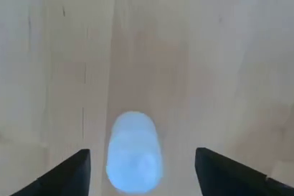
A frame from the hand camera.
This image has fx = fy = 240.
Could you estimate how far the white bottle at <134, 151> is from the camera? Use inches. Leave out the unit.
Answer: 5.1
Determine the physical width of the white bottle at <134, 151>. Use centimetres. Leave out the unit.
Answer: 3.1
